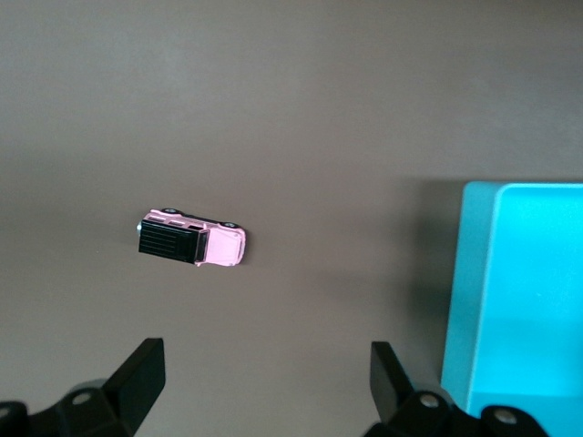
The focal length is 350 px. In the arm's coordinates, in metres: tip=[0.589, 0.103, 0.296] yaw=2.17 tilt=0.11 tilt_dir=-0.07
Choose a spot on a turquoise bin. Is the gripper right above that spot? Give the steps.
Turquoise bin: at (515, 328)
Where the gripper would land: (298, 219)
Error right in the picture ≈ 0.288 m
Error up in the picture ≈ -0.149 m
Picture right, in the arm's axes = (cos(yaw), sin(yaw)) = (cos(2.17), sin(2.17)) = (-0.564, 0.826)
Picture up, in the arm's axes = (-sin(yaw), cos(yaw)) = (-0.826, -0.564)
Move = error right × picture right + error up × picture up = 0.288 × (-0.564, 0.826) + (-0.149) × (-0.826, -0.564) = (-0.039, 0.322) m
Goal = tip + move = (0.589, 0.103) + (-0.039, 0.322) = (0.550, 0.425) m
Length of the move = √((-0.039)² + 0.322²) = 0.324 m
Lined up (within 0.02 m)? 0.324 ≥ 0.02, so no
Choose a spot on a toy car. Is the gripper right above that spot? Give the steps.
Toy car: at (173, 234)
Where the gripper would land: (298, 219)
Error right in the picture ≈ -0.142 m
Error up in the picture ≈ -0.004 m
Picture right, in the arm's axes = (cos(yaw), sin(yaw)) = (cos(2.17), sin(2.17)) = (-0.564, 0.826)
Picture up, in the arm's axes = (-sin(yaw), cos(yaw)) = (-0.826, -0.564)
Move = error right × picture right + error up × picture up = -0.142 × (-0.564, 0.826) + (-0.004) × (-0.826, -0.564) = (0.083, -0.115) m
Goal = tip + move = (0.589, 0.103) + (0.083, -0.115) = (0.672, -0.012) m
Length of the move = √(0.083² + (-0.115)²) = 0.142 m
Lined up (within 0.02 m)? 0.142 ≥ 0.02, so no
